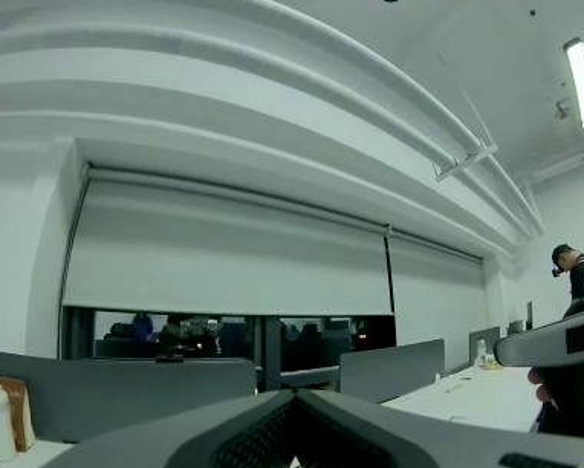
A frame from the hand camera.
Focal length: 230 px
the roller blind @ (228, 251) depth estimate (centimetres): 103.0
lens-to-spot at pixel (347, 196) distance (centimetres): 124.5
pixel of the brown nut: No brown nut in this image.
